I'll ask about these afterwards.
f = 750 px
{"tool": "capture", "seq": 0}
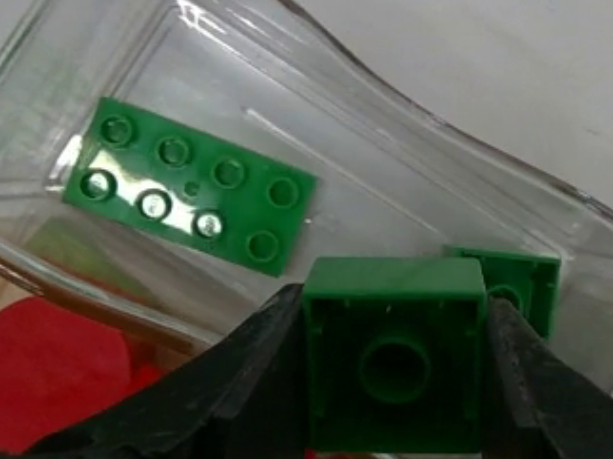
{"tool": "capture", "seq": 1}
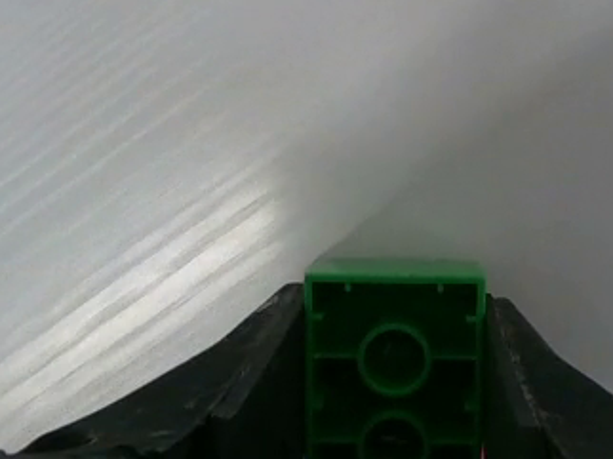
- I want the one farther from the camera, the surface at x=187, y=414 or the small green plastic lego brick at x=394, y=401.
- The small green plastic lego brick at x=394, y=401.
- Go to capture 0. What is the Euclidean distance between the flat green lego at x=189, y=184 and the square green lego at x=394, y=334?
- 0.108 m.
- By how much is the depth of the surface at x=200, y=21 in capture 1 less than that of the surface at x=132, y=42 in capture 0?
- 0.081 m.
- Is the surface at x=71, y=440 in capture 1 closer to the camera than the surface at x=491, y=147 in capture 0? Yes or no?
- Yes.
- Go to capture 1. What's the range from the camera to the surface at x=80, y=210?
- 0.156 m.
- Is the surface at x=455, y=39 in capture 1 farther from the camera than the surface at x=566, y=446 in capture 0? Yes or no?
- Yes.
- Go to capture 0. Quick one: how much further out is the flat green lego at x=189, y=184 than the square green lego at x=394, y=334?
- 0.092 m.
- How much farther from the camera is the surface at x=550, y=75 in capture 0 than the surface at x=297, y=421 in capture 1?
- 0.107 m.
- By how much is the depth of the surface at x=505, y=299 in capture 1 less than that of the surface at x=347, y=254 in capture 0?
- 0.102 m.
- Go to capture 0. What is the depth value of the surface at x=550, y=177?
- 0.235 m.
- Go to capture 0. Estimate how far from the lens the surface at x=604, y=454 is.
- 0.067 m.
